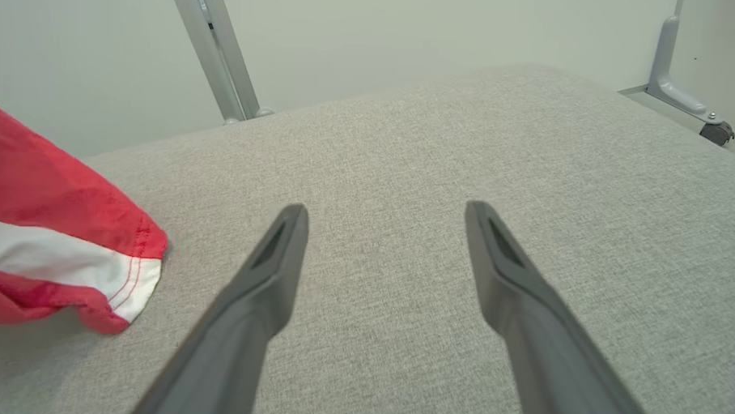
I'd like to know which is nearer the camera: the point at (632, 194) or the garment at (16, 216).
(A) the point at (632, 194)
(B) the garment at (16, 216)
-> (B) the garment at (16, 216)
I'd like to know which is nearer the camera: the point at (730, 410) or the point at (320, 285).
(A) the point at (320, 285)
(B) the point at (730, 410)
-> (B) the point at (730, 410)
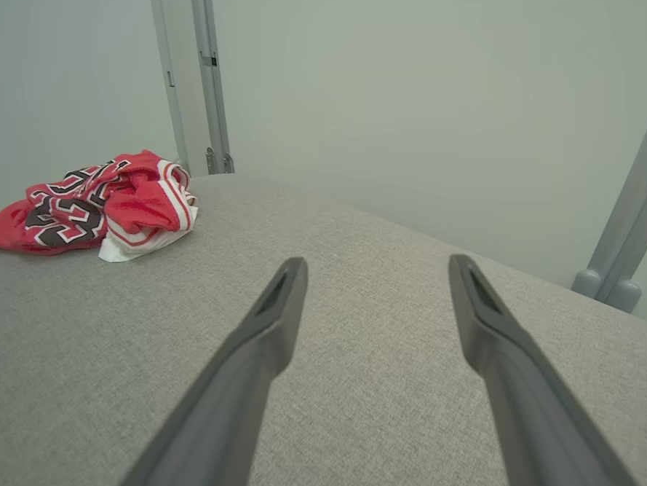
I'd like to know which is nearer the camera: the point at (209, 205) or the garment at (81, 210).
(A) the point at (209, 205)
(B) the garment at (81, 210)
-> (B) the garment at (81, 210)
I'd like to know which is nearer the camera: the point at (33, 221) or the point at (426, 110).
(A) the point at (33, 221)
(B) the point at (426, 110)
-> (A) the point at (33, 221)
